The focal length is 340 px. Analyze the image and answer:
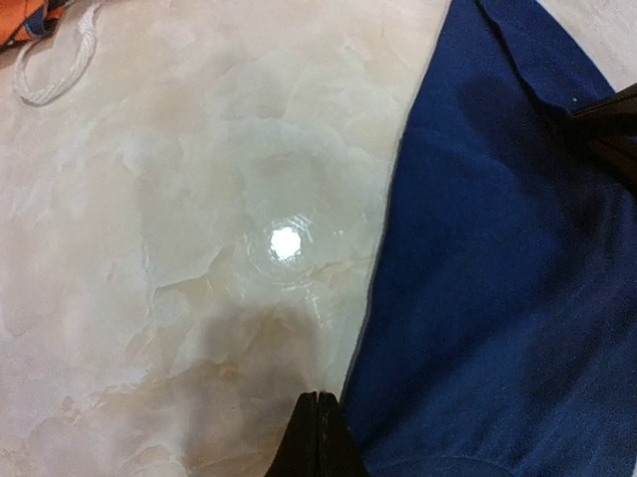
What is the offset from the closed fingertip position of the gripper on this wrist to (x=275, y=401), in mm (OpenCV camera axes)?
(-13, 0, 4)

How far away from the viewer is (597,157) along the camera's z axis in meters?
0.115

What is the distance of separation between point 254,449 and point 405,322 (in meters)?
0.064

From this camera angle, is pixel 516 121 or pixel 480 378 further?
pixel 516 121

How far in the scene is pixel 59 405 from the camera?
3.37 inches

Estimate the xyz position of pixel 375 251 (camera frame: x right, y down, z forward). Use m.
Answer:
(0.020, 0.006, 0.110)

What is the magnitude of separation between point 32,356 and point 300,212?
11.3cm

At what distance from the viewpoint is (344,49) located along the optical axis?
4.99 inches

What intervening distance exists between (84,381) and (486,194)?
16.0cm

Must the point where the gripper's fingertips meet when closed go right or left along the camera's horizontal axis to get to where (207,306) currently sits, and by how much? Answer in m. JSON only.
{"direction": "left", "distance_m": 0.034}

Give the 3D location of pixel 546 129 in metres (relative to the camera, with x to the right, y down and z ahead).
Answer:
(0.109, -0.049, 0.129)

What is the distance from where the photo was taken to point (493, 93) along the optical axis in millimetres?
130

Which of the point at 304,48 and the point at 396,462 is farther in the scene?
the point at 304,48

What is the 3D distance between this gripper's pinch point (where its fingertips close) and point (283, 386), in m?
0.013

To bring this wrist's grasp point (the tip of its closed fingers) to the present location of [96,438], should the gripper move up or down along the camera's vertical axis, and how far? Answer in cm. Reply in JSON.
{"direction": "down", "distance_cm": 1.8}

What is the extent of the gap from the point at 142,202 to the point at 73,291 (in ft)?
0.133

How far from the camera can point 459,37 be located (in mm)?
136

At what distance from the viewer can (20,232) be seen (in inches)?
3.78

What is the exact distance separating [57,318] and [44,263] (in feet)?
0.067

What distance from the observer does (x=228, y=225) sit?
10.6 centimetres

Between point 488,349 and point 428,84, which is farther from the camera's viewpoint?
point 428,84

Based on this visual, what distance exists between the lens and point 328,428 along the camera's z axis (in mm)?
72

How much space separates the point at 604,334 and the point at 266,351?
0.490 ft

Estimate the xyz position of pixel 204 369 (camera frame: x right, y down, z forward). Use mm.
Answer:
(-35, 42, 96)

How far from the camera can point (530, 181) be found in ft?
0.400
